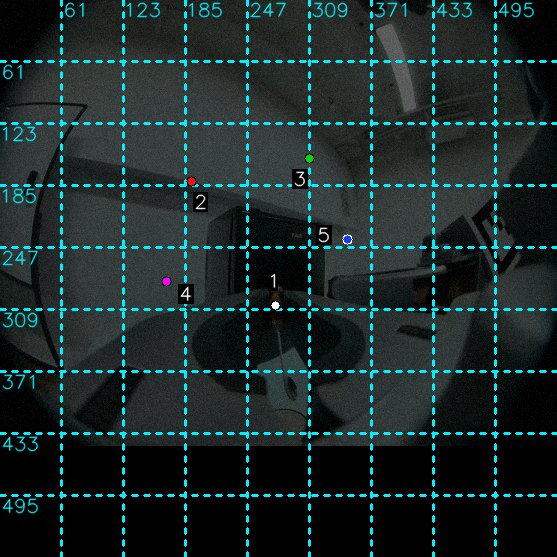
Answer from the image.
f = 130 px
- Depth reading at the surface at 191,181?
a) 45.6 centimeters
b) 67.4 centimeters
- b
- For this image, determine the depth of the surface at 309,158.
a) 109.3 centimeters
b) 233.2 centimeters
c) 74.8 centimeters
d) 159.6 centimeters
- d
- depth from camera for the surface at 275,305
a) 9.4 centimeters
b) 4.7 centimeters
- a
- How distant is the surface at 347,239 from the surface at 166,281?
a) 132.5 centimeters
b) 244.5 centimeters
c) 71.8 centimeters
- b
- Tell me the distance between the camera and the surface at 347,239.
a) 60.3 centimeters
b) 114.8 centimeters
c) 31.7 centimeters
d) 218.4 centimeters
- d
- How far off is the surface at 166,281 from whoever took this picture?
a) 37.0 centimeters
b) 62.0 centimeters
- b
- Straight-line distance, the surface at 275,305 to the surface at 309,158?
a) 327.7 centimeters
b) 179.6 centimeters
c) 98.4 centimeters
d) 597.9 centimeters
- b
